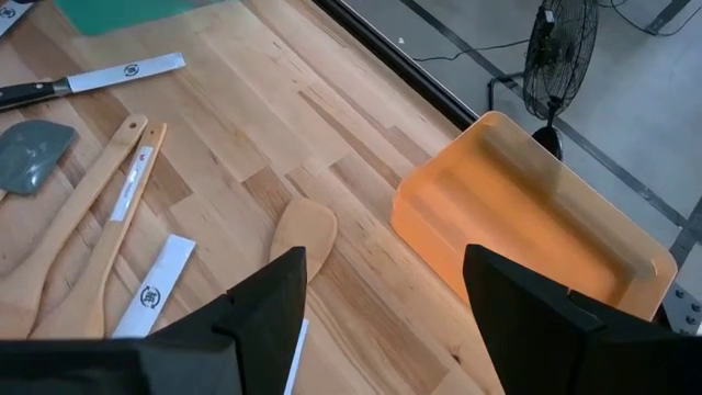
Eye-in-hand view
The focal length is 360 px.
Is less or more of the orange tray at [527, 229] found on the photo's left half than on its right half?
[A] more
[B] less
B
To keep the part of the orange tray at [527, 229] in view, which half of the photo should you cover, the right or left?
[A] right
[B] left
B
